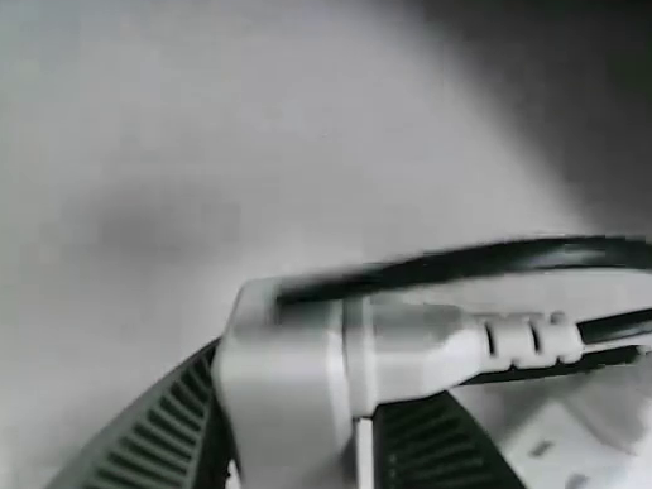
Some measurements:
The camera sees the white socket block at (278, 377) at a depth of 3.9 inches.
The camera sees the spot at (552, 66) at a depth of 10.4 inches.
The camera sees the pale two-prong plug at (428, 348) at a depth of 4.0 inches.
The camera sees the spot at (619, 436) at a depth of 8.2 inches.
